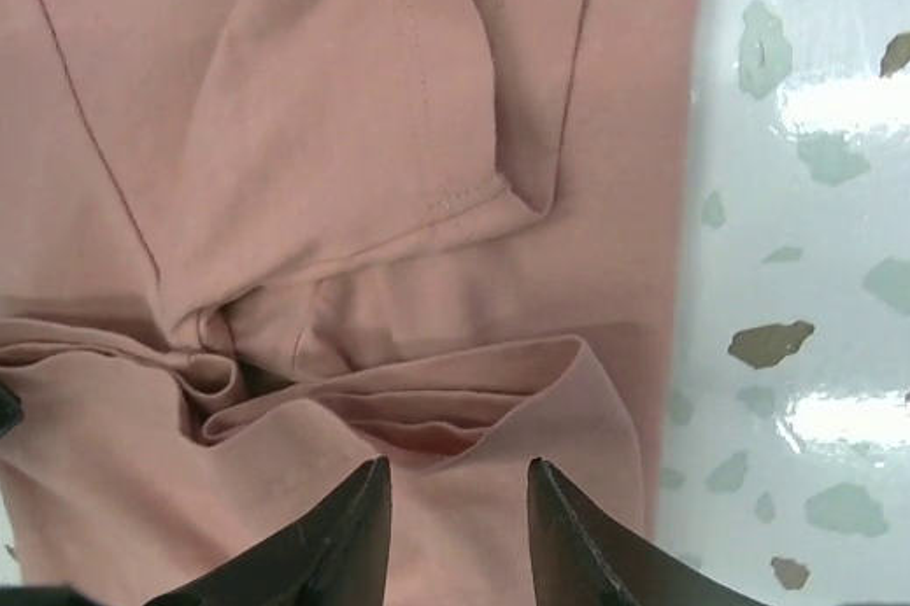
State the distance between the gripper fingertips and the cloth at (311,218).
8.2 centimeters.
